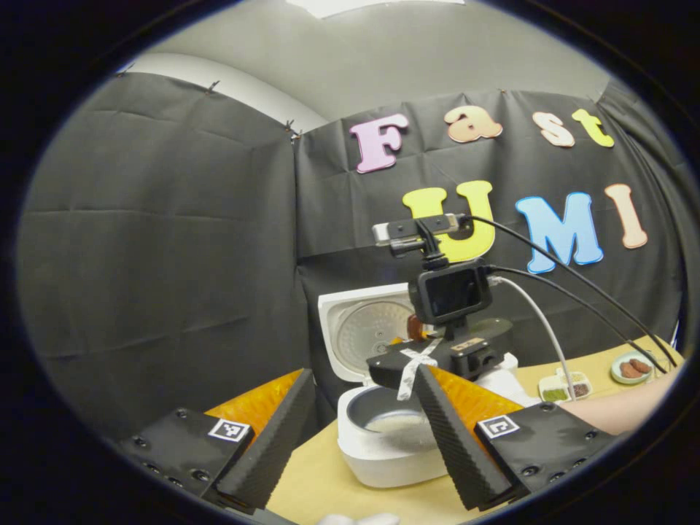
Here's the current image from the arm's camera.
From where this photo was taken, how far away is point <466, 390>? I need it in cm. 9.9
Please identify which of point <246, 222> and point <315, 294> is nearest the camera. point <246, 222>
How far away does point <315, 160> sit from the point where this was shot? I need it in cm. 112.2
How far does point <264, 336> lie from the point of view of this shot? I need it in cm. 83.9
